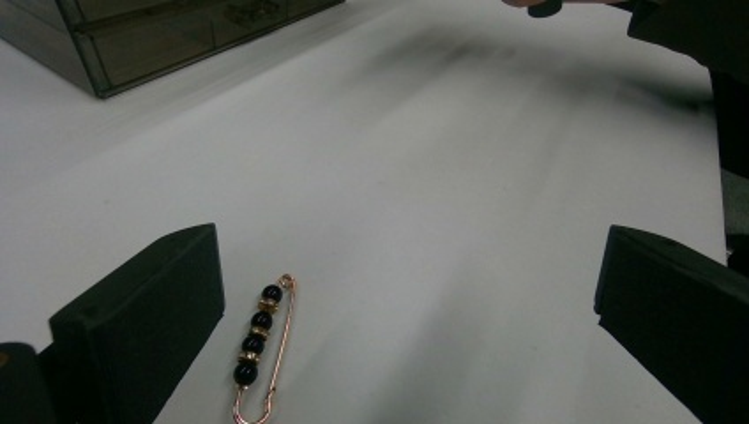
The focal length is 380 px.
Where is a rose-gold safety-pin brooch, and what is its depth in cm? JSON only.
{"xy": [253, 345], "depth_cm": 13.1}
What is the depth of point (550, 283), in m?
0.176
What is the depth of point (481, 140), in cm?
24.2
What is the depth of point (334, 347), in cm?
14.1
